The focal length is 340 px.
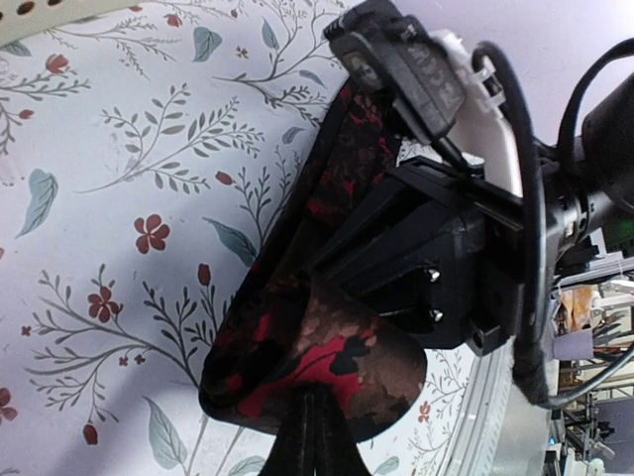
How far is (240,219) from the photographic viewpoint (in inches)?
6.37

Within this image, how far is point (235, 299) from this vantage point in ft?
0.486

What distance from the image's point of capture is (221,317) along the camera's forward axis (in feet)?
0.465

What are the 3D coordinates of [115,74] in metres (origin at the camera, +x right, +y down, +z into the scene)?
(-0.095, -0.075, 0.130)

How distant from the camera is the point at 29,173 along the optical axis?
97 millimetres

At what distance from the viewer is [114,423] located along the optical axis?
3.83 inches

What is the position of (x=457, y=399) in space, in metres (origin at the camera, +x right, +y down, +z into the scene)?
(0.131, 0.151, 0.265)

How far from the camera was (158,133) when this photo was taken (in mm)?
142

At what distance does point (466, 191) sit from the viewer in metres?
0.130

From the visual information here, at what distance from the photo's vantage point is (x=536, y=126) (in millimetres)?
512

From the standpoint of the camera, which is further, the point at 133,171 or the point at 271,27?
the point at 271,27

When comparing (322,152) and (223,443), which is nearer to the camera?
(223,443)

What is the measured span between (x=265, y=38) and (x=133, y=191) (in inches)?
6.04

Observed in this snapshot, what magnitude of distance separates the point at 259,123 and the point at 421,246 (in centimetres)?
12.1

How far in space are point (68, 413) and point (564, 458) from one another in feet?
3.588

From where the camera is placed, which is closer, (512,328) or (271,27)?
(512,328)

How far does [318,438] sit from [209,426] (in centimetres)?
7.8
